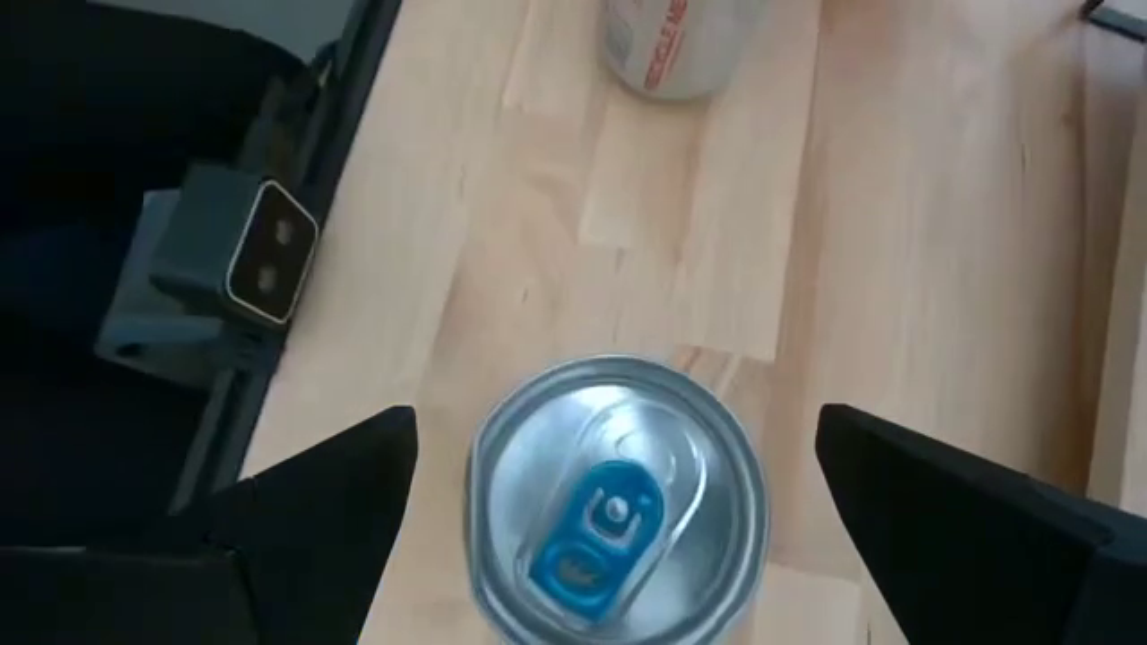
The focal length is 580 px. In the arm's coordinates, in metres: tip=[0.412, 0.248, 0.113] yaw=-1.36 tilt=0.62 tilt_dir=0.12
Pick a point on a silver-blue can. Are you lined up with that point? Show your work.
Silver-blue can: pixel (619, 493)
Where the gripper would land, going straight down: (625, 425)
Offset right in the picture ~ -0.003 m
Offset up in the picture ~ -0.012 m
Picture right, in the arm's axes = (cos(yaw), sin(yaw)) = (cos(-1.36), sin(-1.36)) = (0.209, -0.978)
Picture up, in the arm's axes = (-sin(yaw), cos(yaw)) = (0.978, 0.209)
Move = offset right * picture right + offset up * picture up = -0.003 * (0.209, -0.978) + (-0.012) * (0.978, 0.209) = (-0.012, 0.000) m
Target = tip + move = (0.412, 0.248) + (-0.012, 0.000) = (0.400, 0.248) m
Distance to move = sqrt((-0.012)**2 + 0.000**2) = 0.012 m
Lined up (within 0.02 m)? 0.012 < 0.02, so yes
